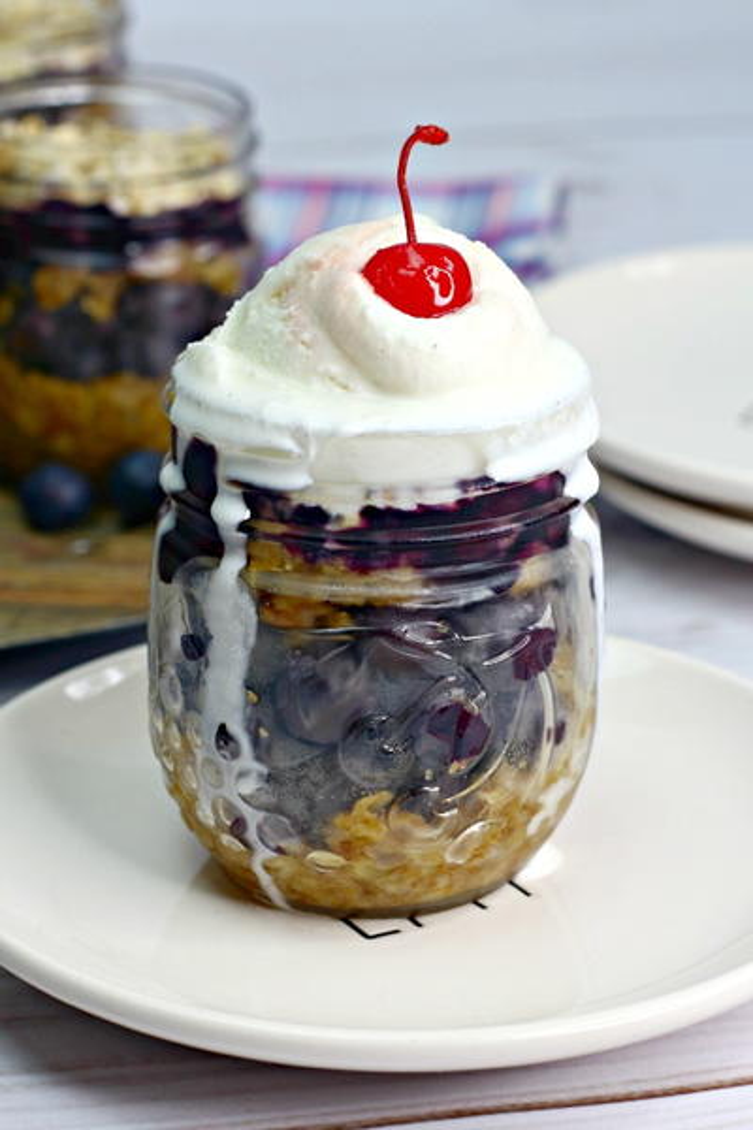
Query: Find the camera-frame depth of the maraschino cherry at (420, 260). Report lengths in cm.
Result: About 49.2 cm
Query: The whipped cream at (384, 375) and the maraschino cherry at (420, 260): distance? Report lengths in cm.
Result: About 2.2 cm
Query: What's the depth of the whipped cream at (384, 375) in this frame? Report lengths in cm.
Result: About 48.5 cm
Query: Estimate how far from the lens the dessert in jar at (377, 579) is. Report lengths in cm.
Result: About 49.1 cm
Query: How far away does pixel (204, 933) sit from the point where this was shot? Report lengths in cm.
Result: About 51.0 cm
